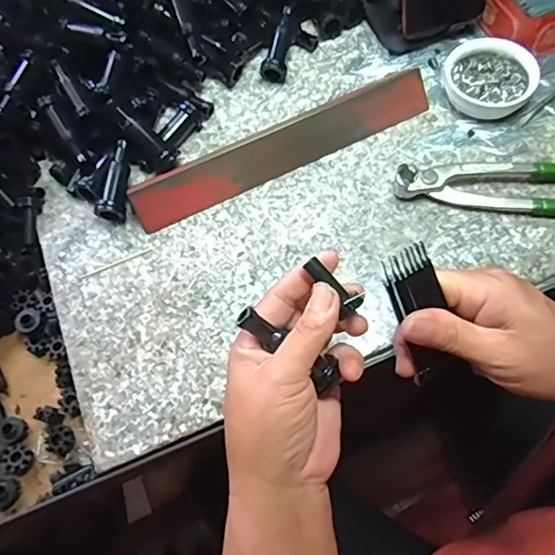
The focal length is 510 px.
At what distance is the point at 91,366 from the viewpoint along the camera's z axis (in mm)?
369

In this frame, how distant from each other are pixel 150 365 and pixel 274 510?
0.150m

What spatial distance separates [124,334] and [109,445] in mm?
79

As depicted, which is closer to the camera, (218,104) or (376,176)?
(376,176)

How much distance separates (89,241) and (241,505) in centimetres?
25.1

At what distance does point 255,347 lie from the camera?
0.289m

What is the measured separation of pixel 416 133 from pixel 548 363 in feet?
0.775

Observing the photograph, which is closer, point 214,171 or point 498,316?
point 498,316

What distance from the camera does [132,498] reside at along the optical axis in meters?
0.939

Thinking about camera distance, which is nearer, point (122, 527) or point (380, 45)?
point (380, 45)

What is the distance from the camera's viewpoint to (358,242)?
39.3 centimetres

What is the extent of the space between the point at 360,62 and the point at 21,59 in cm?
29.7

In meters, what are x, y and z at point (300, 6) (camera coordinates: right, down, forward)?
(0.023, -0.262, 0.493)

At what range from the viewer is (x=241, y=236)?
0.404 m

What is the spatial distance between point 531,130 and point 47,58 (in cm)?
41.4

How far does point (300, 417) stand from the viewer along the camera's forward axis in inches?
10.19

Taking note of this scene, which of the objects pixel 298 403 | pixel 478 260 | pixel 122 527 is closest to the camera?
pixel 298 403

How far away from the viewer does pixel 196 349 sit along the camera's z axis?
36.8cm

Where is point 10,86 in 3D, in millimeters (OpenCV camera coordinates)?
(-216, -154, 412)

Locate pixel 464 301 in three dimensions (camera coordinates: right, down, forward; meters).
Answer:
(0.106, 0.014, 0.289)

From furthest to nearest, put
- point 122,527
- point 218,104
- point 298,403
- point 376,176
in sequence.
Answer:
point 122,527, point 218,104, point 376,176, point 298,403

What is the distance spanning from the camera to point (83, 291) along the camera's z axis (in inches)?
15.57

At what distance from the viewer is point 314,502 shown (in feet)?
0.896
